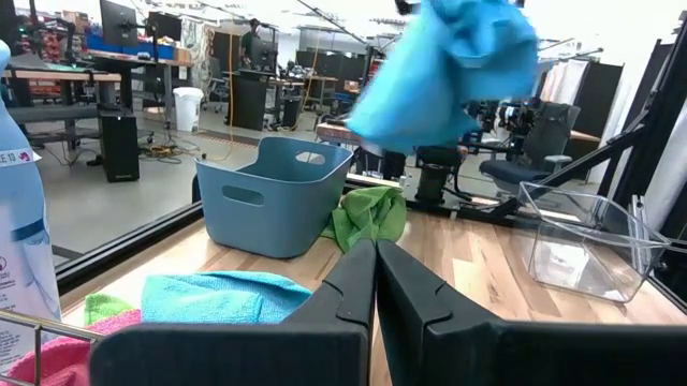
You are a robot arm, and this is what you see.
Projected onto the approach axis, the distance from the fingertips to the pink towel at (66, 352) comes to 68 millimeters.
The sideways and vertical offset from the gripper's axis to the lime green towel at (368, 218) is 24 millimeters right and 162 millimeters down.
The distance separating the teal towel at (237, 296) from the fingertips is 162 millimeters.
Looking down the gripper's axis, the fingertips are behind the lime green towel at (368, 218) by 402 millimeters.
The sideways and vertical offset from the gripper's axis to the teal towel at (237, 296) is 85 millimeters left and 91 millimeters down.
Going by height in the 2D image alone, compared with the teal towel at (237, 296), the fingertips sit higher.
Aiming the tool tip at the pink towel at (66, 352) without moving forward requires 182 millimeters left and 107 millimeters down.
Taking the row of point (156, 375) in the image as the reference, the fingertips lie above it.
